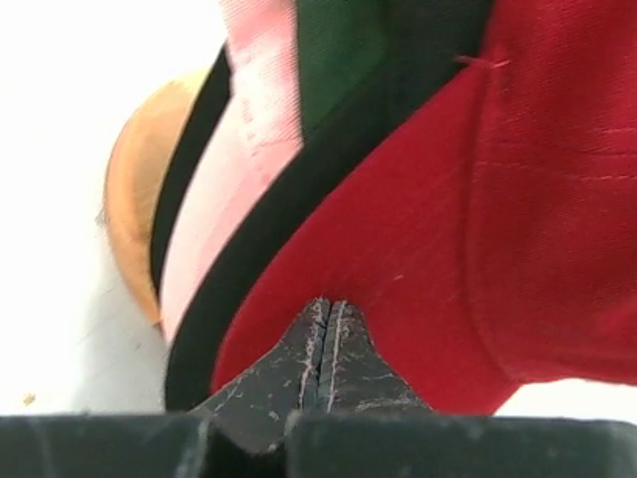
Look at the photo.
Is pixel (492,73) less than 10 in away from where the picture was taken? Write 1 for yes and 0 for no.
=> 1
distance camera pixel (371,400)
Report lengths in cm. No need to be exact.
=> 9 cm
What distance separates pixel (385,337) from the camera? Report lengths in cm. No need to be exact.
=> 15 cm
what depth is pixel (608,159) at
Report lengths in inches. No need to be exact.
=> 5 in
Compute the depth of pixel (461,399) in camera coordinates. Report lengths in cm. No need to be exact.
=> 16 cm
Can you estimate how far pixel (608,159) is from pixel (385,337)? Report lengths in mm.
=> 65 mm
